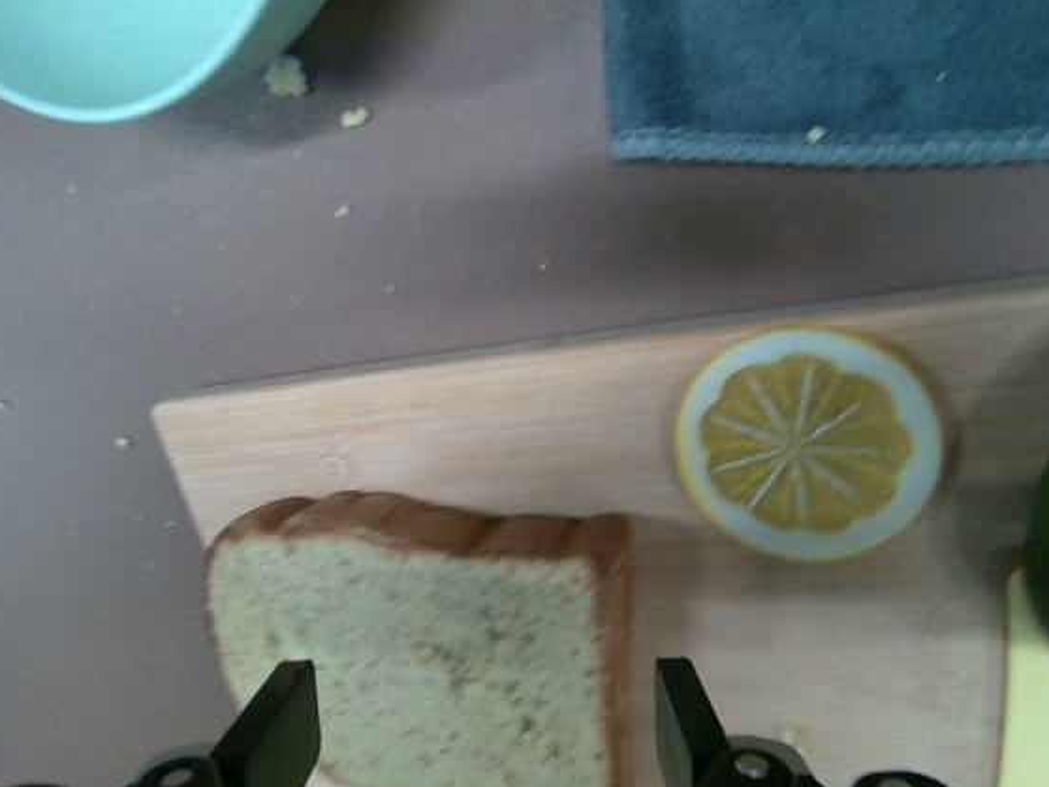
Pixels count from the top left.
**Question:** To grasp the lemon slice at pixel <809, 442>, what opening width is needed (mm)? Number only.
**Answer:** 59

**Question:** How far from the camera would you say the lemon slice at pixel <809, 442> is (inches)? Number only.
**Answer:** 7

